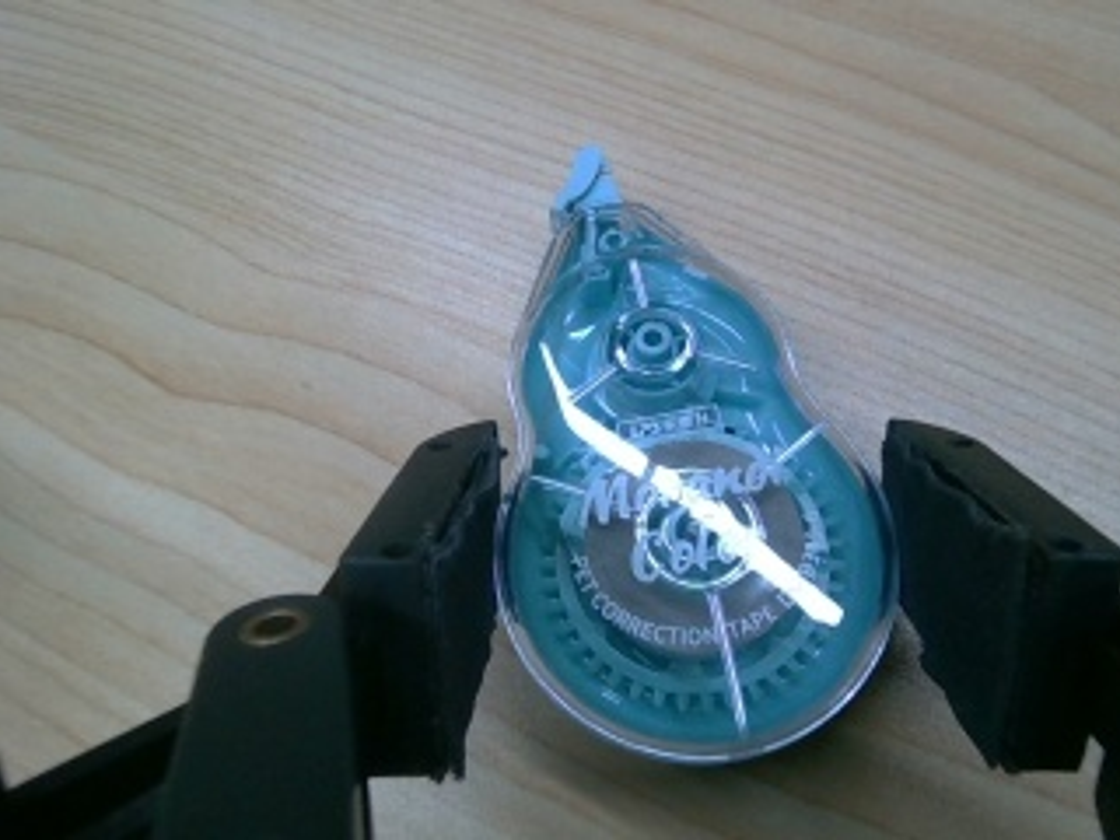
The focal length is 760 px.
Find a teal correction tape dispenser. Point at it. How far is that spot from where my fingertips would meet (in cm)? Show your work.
Where the fingertips would meet: at (685, 463), depth: about 11.2 cm
Teal correction tape dispenser: at (694, 547), depth: about 7.7 cm
Forward = object depth - fingertip depth = 7.7 - 11.2 = -3.5 cm
Right of the fingertips: about -0.2 cm
Down from the fingertips: about 0.6 cm
Total distance = sqrt(forward^2 + right^2 + down^2) = sqrt((-3.5)^2 + (-0.2)^2 + 0.6^2) = 3.6 cm
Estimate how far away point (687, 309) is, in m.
0.090
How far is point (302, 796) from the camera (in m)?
0.049
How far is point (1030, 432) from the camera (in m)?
0.121
